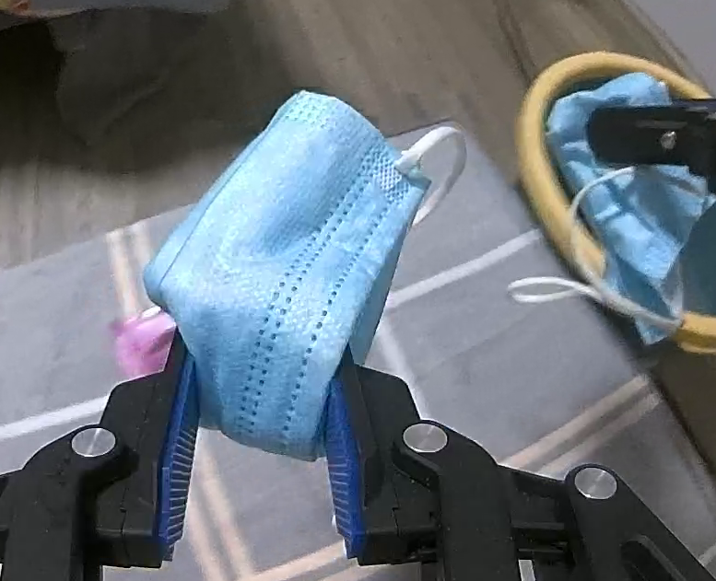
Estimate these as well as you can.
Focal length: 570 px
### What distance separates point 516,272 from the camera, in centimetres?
35.4cm

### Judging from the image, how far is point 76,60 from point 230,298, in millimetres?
639mm

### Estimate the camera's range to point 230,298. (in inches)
4.2in

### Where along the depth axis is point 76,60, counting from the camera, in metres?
0.587m

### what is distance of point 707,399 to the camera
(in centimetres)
59.1cm

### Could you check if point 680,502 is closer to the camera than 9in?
Nope

